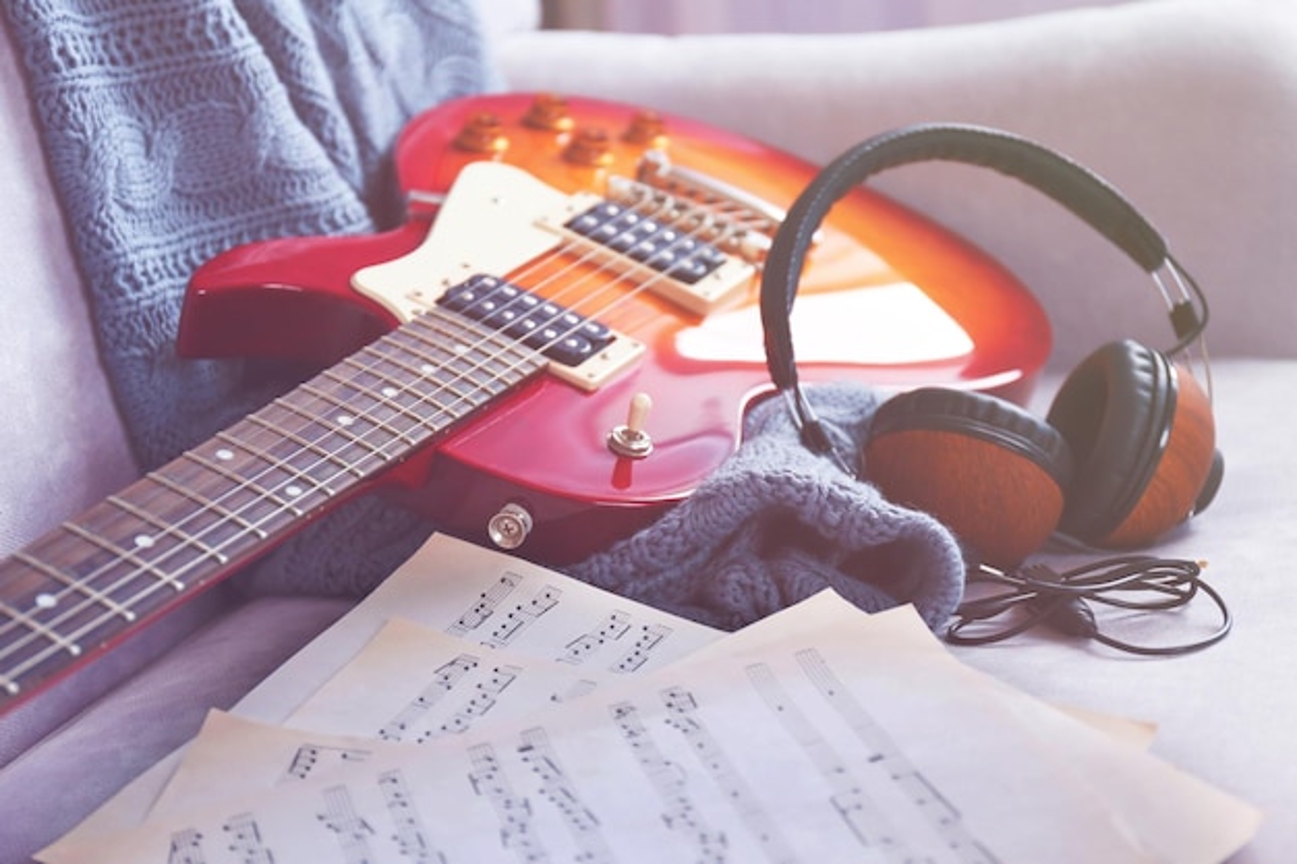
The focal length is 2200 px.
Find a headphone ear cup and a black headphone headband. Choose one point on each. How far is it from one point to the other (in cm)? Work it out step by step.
Headphone ear cup: pixel (1134, 446), depth: about 80.1 cm
Black headphone headband: pixel (927, 150), depth: about 85.4 cm
Offset in the image plane: about 13.4 cm
Depth offset = 85.4 - 80.1 = 5.3 cm
Total distance = sqrt(offset in the image plane^2 + depth offset^2) = sqrt(13.4^2 + 5.3^2) = 14.4 cm
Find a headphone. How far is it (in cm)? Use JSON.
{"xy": [993, 444], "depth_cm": 77.9}
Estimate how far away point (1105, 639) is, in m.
0.773
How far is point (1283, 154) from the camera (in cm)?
101.2
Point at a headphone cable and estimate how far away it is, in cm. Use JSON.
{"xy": [1080, 597], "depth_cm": 79.1}
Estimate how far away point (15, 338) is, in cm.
82.6
